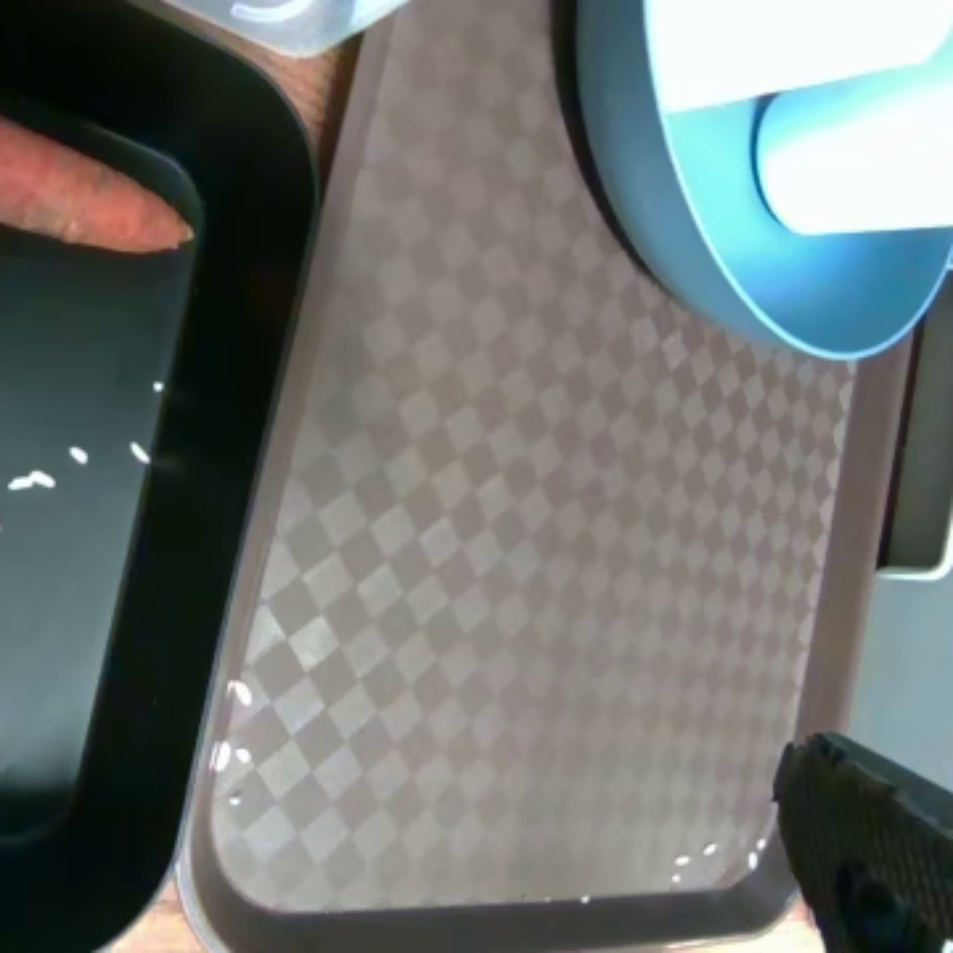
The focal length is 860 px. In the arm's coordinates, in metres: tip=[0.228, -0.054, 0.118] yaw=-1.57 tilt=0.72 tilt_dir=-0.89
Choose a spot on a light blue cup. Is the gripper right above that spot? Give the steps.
Light blue cup: pixel (827, 292)
Spot straight below the gripper: (63, 611)
Offset right in the picture: about 0.278 m
Offset up in the picture: about 0.101 m
Picture right, in the arm's axes = (cos(yaw), sin(yaw)) = (cos(-1.57), sin(-1.57)) = (0.001, -1.000)
Picture up, in the arm's axes = (-sin(yaw), cos(yaw)) = (1.000, 0.001)
Move = offset right * picture right + offset up * picture up = 0.278 * (0.001, -1.000) + 0.101 * (1.000, 0.001) = (0.101, -0.278) m
Target = tip + move = (0.228, -0.054) + (0.101, -0.278) = (0.329, -0.332) m
Distance to move = sqrt(0.101^2 + (-0.278)^2) = 0.296 m
Lined up (within 0.02 m)? 0.296 >= 0.02, so no
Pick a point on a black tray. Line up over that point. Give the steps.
Black tray: pixel (3, 636)
Spot straight below the gripper: (63, 611)
Offset right in the picture: about -0.013 m
Offset up in the picture: about -0.004 m
Picture right, in the arm's axes = (cos(yaw), sin(yaw)) = (cos(-1.57), sin(-1.57)) = (0.001, -1.000)
Picture up, in the arm's axes = (-sin(yaw), cos(yaw)) = (1.000, 0.001)
Move = offset right * picture right + offset up * picture up = -0.013 * (0.001, -1.000) + (-0.004) * (1.000, 0.001) = (-0.004, 0.013) m
Target = tip + move = (0.228, -0.054) + (-0.004, 0.013) = (0.224, -0.041) m
Distance to move = sqrt((-0.004)^2 + 0.013^2) = 0.014 m
Lined up before moving (within 0.02 m)? 0.014 < 0.02, so yes
